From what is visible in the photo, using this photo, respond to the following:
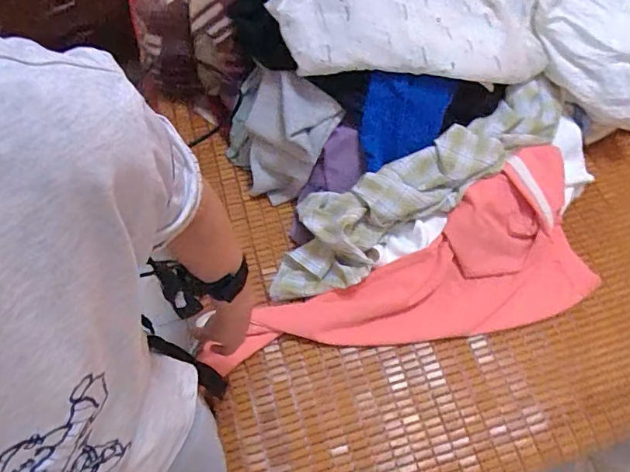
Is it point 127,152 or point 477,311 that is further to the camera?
point 477,311

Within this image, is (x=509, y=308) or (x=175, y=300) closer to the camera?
(x=175, y=300)

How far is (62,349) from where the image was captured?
23.1 centimetres

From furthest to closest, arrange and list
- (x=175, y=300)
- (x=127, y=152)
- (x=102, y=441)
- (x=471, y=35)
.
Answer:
(x=471, y=35), (x=175, y=300), (x=102, y=441), (x=127, y=152)

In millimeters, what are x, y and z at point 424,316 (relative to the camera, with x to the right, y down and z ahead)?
(196, 144, 876)

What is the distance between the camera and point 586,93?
3.091ft

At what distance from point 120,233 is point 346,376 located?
0.69 metres

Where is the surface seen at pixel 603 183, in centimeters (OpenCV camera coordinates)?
(59.8, -10.9, 101.2)

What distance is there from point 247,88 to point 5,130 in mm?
841

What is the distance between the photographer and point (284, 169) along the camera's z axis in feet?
3.20

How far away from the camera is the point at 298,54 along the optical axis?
85.3 cm

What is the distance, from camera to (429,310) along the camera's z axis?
87.7 centimetres

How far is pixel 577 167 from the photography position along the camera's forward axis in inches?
39.23

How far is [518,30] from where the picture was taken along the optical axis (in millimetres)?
904

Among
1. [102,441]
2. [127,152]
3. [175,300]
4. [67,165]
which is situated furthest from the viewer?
[175,300]

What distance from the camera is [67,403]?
248mm

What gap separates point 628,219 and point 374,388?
626mm

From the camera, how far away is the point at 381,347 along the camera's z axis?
870 mm

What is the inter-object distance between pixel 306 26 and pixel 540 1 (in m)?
0.45

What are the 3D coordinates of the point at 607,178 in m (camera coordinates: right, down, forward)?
(0.611, -0.119, 1.020)

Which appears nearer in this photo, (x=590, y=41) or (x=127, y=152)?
(x=127, y=152)

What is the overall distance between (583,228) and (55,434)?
3.214 feet

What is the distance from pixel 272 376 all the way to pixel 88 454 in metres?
0.53
